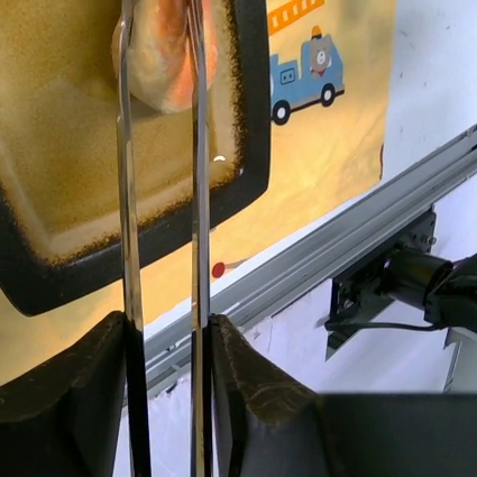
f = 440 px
**Question:** how far the roll located at (165, 56) from gripper fingers
Give it in cm. Roughly is fine. Digits only.
**Answer:** 13

